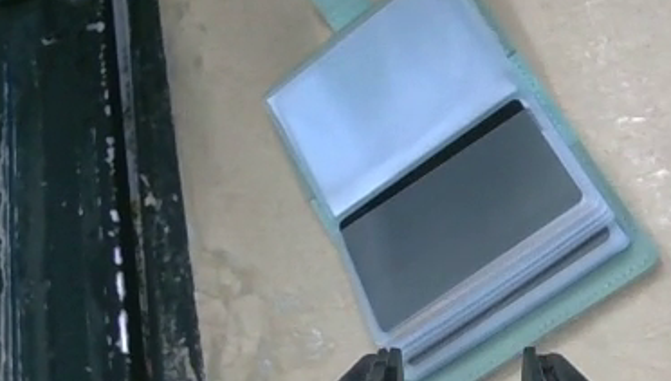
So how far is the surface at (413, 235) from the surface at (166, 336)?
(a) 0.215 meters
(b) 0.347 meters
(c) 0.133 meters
(c) 0.133 meters

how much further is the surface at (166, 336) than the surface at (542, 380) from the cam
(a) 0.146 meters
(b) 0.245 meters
(b) 0.245 meters

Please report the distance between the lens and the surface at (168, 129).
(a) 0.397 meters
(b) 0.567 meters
(a) 0.397 meters

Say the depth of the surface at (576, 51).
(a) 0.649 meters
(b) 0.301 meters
(b) 0.301 meters

